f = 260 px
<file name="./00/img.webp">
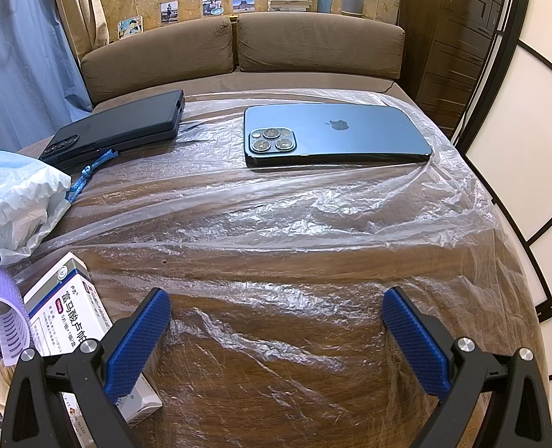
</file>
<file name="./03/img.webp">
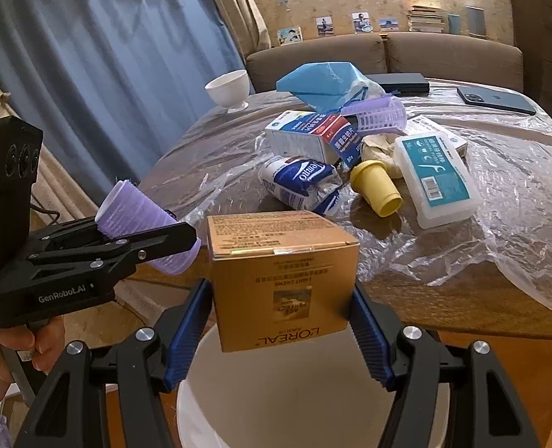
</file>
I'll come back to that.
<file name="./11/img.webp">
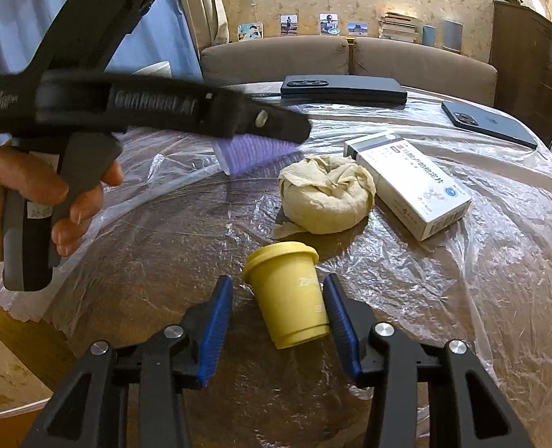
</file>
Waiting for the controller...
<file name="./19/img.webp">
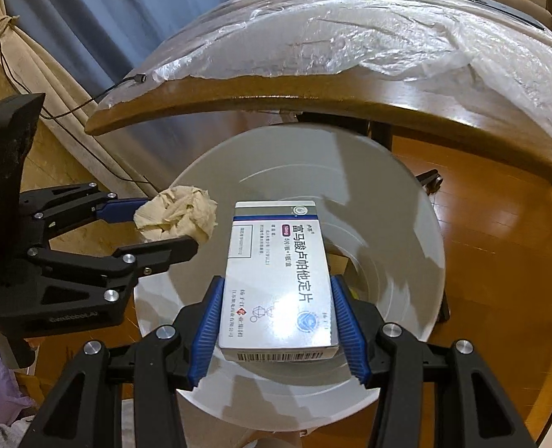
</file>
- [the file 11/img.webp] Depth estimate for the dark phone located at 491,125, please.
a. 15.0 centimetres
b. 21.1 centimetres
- b
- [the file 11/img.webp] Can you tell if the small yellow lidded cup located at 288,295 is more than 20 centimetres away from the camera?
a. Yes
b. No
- b
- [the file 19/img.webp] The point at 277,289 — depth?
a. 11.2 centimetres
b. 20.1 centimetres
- a
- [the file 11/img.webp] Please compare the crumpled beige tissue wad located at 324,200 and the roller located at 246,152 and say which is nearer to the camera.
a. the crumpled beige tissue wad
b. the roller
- a
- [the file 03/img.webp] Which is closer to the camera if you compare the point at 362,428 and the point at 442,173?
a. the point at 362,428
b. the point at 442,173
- a
